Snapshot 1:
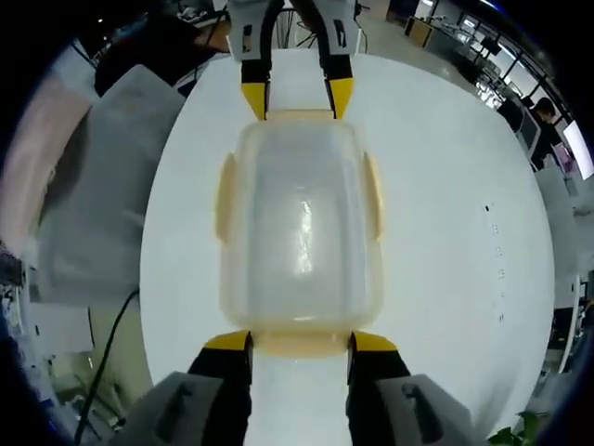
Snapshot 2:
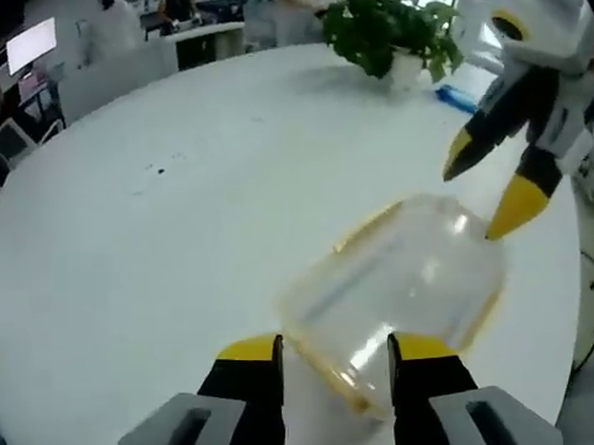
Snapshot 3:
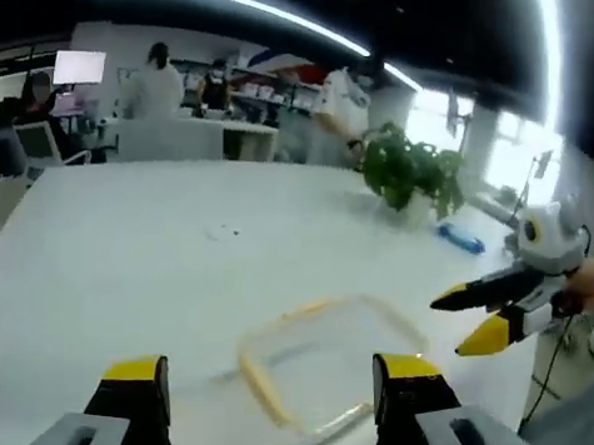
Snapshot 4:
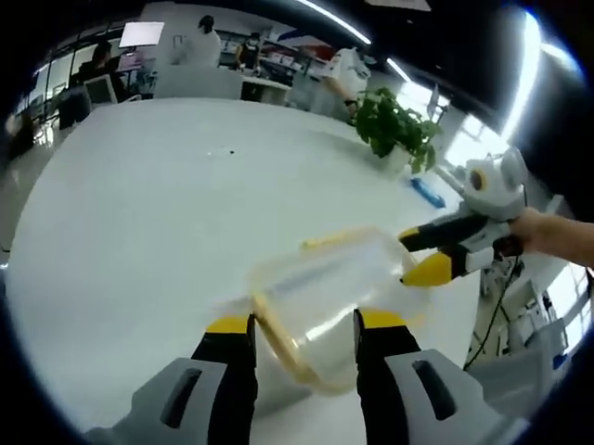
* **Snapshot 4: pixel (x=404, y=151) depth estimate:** 23.4 inches
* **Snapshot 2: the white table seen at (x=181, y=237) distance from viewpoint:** 11.0 inches
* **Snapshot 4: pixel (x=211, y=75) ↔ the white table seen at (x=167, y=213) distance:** 33.5 inches
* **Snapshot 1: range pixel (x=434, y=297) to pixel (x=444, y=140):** 11.8 inches
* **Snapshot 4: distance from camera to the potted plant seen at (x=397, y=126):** 21.3 inches
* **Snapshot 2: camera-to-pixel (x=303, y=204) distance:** 12.1 inches
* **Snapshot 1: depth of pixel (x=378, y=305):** 8.1 inches
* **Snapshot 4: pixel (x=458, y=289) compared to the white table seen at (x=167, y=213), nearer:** the white table seen at (x=167, y=213)
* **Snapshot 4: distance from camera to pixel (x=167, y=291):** 5.9 inches
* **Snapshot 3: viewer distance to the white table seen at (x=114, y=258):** 13.5 inches
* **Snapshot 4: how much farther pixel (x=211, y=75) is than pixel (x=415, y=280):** 20.0 inches
